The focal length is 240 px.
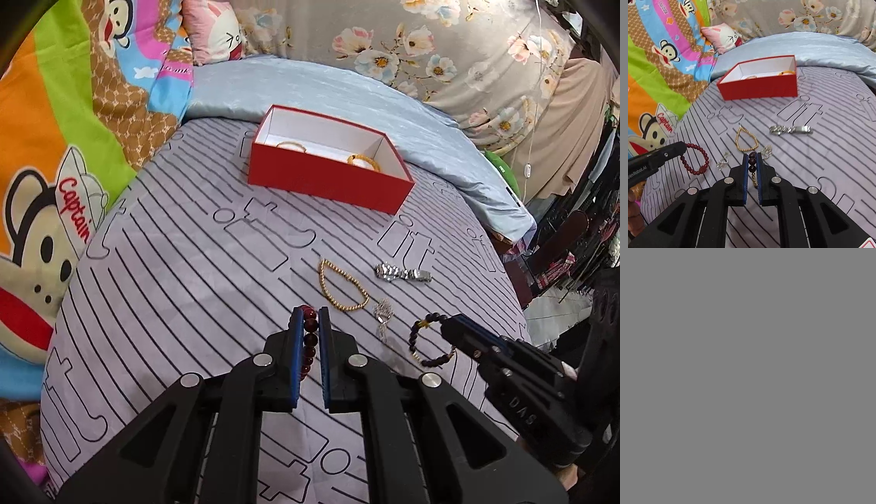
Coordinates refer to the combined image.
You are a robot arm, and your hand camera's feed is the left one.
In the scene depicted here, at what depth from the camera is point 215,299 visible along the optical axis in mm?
203

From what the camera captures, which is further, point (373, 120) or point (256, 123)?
point (373, 120)

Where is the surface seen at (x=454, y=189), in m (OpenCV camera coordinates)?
(0.383, -0.167, 0.534)

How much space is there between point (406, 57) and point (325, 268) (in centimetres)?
122.8

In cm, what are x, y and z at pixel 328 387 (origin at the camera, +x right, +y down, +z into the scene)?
(0.6, 4.4, 6.9)

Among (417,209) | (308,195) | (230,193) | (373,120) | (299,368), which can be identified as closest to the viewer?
(299,368)

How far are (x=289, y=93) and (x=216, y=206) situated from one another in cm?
45.2

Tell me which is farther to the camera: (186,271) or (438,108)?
(438,108)

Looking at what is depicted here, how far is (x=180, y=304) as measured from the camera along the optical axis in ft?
0.621

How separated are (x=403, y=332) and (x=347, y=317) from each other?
0.068 m

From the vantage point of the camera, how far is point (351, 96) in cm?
69.2

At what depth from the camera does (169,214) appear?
0.241m

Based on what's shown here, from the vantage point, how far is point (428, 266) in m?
0.304

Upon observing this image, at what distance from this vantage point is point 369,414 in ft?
0.177

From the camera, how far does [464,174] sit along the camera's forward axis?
53.5cm

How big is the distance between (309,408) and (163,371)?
123 mm

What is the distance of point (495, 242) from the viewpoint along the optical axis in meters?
0.630
